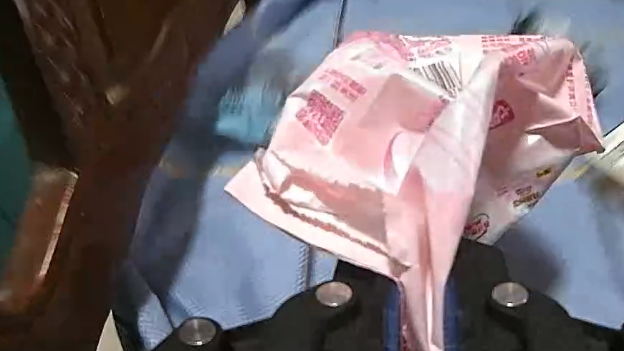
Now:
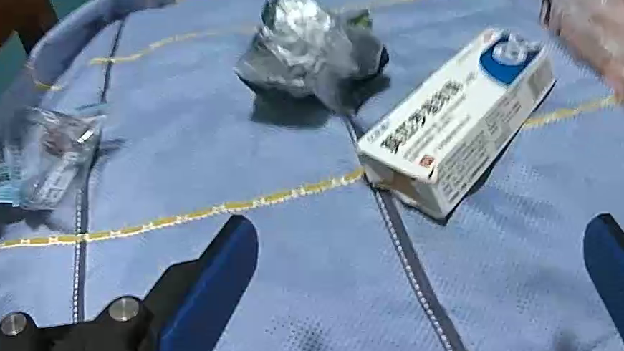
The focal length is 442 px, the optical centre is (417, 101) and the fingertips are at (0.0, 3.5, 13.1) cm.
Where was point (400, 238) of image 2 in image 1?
[608, 227]
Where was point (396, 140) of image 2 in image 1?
[620, 151]
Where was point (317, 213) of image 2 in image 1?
[548, 197]
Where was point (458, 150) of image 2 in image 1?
out of view
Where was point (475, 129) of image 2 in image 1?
out of view
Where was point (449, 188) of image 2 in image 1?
out of view
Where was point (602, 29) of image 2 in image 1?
out of view
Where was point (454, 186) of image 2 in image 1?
out of view
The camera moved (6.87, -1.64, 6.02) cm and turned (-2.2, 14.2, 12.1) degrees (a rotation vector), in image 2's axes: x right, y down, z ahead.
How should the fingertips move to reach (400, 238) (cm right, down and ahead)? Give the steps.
In image 1: (608, 227)
Lens distortion: too large to triangulate
Depth ≈ 18.9 cm
Right of the camera ≈ -0.7 cm
Down from the camera ≈ 6.1 cm
From the fingertips = (right, down, depth) - fingertips = (-0.7, 6.1, 18.9) - (0.0, 3.5, 13.1) = (-0.7, 2.6, 5.8) cm
Would the fingertips close on that exact spot? no
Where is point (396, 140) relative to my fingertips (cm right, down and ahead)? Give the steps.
In image 1: (620, 151)
Lens distortion: too large to triangulate
Depth ≈ 19.9 cm
Right of the camera = (x - centre x) * depth / focal length = (396 - 417) * 19.9 / 442 = -0.9 cm
Down from the camera = (y - centre y) * depth / focal length = (140 - 101) * 19.9 / 442 = 1.8 cm
From the fingertips = (right, down, depth) - fingertips = (-0.9, 1.8, 19.9) - (0.0, 3.5, 13.1) = (-0.9, -1.7, 6.8) cm
Would the fingertips close on that exact spot? no
